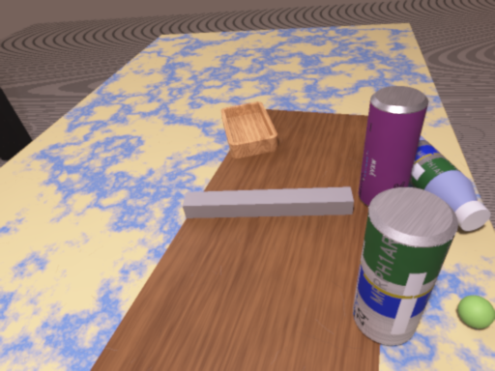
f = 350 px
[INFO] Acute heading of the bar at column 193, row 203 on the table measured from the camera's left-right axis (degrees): 4
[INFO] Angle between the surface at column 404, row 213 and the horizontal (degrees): 0
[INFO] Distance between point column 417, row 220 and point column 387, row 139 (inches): 6
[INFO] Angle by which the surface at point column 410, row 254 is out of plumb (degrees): 0
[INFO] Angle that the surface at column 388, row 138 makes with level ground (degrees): 90
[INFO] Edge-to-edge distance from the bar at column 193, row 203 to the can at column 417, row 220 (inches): 4
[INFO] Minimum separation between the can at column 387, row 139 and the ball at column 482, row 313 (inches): 5
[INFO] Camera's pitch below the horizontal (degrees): 40
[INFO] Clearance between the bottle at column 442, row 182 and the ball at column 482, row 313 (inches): 3
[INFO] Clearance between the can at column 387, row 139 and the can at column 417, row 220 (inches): 4
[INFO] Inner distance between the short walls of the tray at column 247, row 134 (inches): 4
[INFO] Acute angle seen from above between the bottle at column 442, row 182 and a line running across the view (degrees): 80
